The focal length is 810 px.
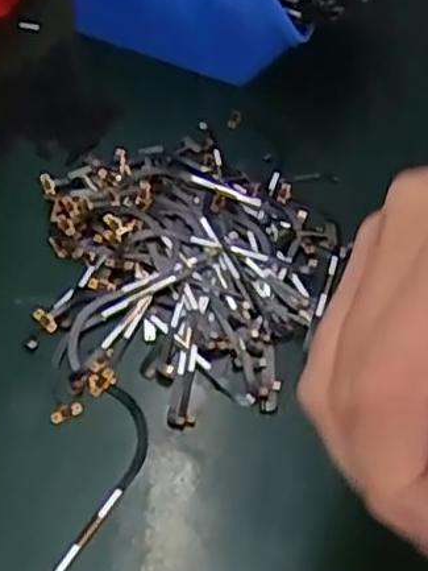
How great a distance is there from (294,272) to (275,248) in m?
0.013

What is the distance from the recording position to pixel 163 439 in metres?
0.281

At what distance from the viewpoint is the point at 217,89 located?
1.256ft

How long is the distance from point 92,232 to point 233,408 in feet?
0.310

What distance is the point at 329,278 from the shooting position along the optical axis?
1.042ft

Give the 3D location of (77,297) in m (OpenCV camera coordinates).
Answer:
(-0.053, 0.004, 0.314)

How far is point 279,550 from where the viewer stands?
26.1 cm

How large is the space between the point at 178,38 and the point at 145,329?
0.154m

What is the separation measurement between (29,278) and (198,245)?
6.8 cm

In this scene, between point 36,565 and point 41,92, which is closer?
point 36,565

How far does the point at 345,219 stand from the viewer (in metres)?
0.339

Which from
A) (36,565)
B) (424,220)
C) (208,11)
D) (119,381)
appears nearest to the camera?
(424,220)

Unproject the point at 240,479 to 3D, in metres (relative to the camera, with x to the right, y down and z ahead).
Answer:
(0.009, 0.063, 0.273)

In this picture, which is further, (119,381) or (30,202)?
(30,202)

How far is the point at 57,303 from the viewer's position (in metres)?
0.313

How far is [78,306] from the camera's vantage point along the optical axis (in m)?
0.311

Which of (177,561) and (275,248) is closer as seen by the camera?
(177,561)

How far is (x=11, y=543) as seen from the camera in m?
0.261

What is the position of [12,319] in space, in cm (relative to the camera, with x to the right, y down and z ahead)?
(-7.6, 1.3, 31.0)

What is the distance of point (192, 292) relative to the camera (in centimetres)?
31.2

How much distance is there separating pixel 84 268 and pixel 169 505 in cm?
10.1

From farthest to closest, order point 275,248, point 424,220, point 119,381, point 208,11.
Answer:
point 208,11, point 275,248, point 119,381, point 424,220
